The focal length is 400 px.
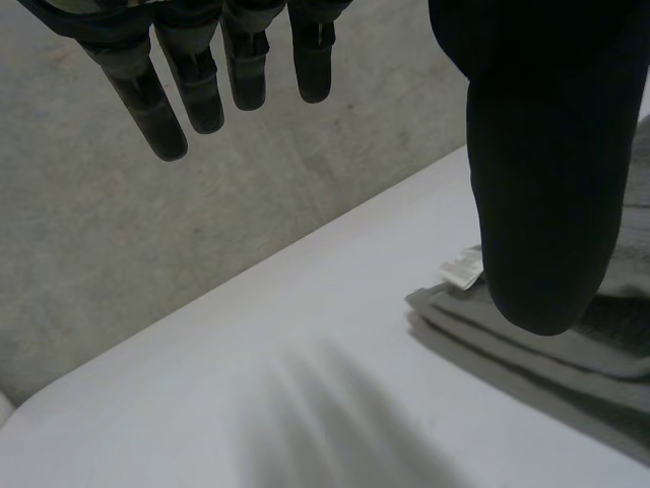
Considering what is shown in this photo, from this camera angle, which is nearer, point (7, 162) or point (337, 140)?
point (7, 162)

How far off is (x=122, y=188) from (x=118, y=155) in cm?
5.1

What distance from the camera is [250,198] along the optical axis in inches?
26.84

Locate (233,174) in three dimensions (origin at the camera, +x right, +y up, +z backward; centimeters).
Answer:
(-15.5, 12.2, -66.6)

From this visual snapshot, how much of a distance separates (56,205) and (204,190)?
0.214 meters

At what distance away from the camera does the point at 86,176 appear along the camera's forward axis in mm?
592

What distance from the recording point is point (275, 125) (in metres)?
0.680

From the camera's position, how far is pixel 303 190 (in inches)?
28.05

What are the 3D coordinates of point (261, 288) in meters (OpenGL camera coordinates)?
(-0.093, -0.059, -0.576)

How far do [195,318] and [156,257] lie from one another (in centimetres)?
13.5

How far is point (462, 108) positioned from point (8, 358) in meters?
0.901

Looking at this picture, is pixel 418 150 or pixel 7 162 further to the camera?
pixel 418 150

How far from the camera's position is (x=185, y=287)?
66.4 centimetres

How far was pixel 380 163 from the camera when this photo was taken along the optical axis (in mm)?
758

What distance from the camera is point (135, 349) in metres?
0.575

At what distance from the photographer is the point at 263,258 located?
701 millimetres

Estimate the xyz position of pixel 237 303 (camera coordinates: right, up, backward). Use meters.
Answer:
(-0.125, -0.079, -0.562)

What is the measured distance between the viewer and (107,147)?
59.6cm

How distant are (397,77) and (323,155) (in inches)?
8.21

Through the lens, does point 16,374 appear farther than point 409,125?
No

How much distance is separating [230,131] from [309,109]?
14.4 cm
